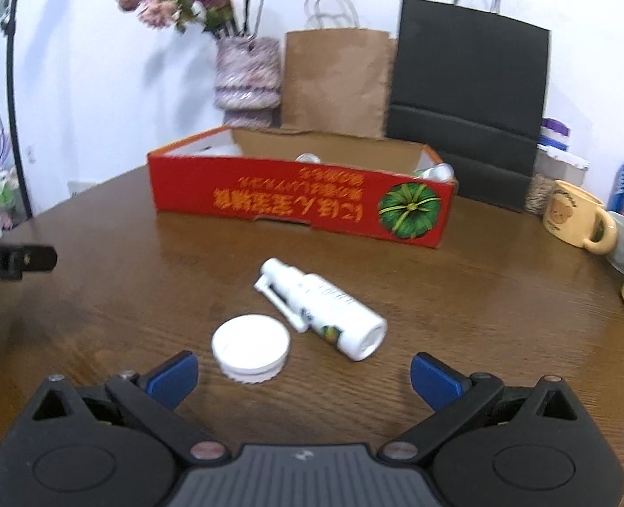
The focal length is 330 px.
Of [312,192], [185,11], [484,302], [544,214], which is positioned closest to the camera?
[484,302]

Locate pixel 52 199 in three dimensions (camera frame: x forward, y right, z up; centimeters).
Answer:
(115.3, -119.6, 27.6)

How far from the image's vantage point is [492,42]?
0.376m

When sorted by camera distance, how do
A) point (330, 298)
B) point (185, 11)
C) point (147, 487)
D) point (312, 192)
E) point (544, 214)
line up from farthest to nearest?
point (185, 11) → point (544, 214) → point (312, 192) → point (330, 298) → point (147, 487)

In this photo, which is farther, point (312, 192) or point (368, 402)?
point (312, 192)

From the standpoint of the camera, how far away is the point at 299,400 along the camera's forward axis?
0.159m

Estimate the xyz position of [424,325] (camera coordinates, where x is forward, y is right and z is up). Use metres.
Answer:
(0.216, 0.079, -0.050)

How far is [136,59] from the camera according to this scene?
2.342ft

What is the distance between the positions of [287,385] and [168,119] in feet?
2.746

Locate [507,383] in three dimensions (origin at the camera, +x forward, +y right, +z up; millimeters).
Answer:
(169, 125, -80)

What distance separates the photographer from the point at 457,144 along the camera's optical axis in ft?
1.542

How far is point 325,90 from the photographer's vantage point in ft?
1.815

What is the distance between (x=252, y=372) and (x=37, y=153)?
162.0 cm

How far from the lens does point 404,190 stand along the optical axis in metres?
0.294

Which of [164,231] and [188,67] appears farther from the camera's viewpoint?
[188,67]

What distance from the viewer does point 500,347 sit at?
0.648 feet

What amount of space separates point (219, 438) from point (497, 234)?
390 mm

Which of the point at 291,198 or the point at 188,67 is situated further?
the point at 188,67

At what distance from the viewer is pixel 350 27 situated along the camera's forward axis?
0.535 meters

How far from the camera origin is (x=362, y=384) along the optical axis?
17.0 cm

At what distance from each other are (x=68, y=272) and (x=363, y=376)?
0.270 m

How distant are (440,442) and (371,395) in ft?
0.374

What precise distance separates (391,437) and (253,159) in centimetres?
26.5
